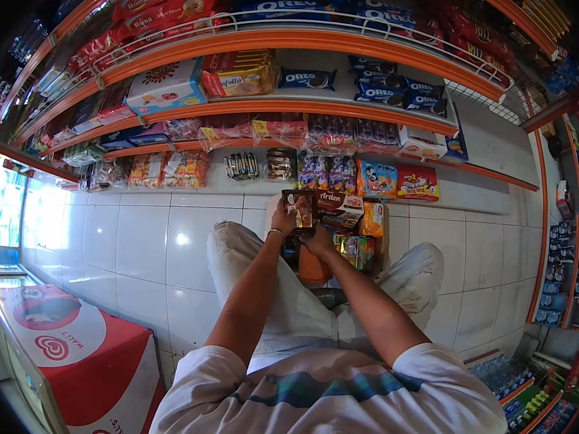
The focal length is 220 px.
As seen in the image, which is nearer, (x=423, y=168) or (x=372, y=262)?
(x=372, y=262)

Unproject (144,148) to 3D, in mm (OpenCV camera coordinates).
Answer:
(-699, -329, 864)

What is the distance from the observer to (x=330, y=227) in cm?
83.2

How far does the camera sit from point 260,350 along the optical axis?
0.41m

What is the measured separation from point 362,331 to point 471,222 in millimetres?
1073

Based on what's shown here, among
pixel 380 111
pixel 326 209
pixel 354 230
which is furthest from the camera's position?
pixel 354 230

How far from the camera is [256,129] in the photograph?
0.59m

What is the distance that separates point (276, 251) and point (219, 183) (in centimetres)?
55.7

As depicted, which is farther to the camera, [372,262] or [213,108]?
[372,262]

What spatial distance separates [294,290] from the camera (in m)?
0.49

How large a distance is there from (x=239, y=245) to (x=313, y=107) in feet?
1.28

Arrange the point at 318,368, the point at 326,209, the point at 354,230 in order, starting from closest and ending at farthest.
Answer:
the point at 318,368 → the point at 326,209 → the point at 354,230

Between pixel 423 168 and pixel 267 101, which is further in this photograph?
pixel 423 168

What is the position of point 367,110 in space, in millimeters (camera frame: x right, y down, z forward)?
(191, -268, 483)

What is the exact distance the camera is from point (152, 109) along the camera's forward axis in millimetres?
448

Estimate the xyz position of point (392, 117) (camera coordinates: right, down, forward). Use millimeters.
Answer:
(268, -263, 497)

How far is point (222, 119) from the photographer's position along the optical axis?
1.864 feet

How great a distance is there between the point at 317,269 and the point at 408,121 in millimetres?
486

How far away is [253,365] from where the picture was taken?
1.328 feet

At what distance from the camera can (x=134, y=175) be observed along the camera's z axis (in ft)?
2.84

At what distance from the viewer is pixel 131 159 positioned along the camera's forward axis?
2.990ft

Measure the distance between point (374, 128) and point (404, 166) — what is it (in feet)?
1.10

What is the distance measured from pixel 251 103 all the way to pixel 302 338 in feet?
1.80
